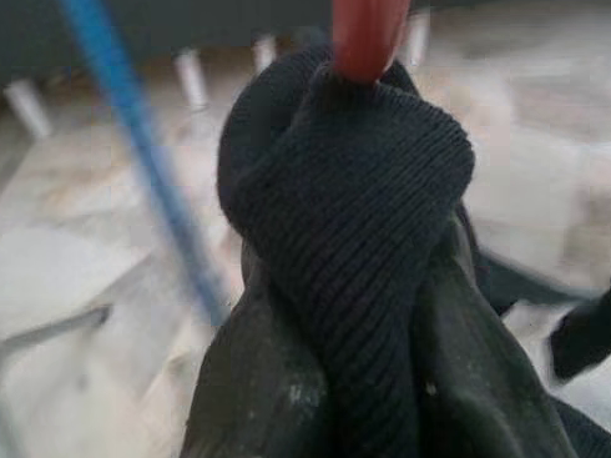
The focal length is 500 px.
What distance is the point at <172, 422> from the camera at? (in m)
0.816 metres
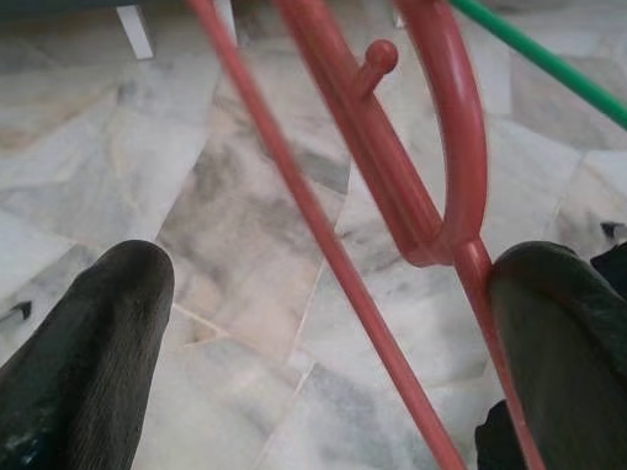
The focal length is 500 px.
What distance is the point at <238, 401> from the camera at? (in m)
0.772 metres
